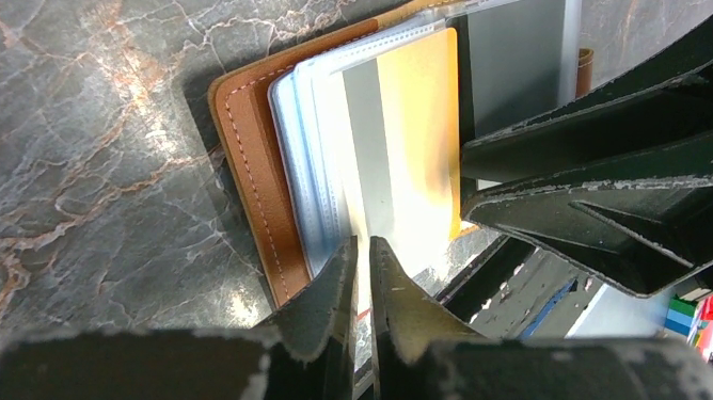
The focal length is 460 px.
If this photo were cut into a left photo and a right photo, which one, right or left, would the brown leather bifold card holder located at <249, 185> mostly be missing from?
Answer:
right
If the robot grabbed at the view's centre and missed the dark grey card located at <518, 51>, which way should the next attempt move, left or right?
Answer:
right
